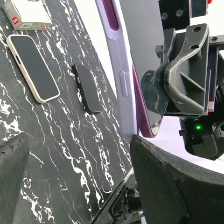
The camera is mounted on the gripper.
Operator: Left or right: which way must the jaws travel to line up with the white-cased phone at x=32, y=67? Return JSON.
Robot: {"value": "left"}
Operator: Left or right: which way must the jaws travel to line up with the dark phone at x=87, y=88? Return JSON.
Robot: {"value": "right"}
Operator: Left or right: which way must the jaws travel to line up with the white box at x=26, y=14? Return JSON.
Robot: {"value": "left"}
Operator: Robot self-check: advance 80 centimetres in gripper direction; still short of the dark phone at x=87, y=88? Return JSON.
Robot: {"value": false}
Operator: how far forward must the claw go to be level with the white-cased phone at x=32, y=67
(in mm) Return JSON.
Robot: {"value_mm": 261}
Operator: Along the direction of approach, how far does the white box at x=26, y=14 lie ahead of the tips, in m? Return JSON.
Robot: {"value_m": 0.361}
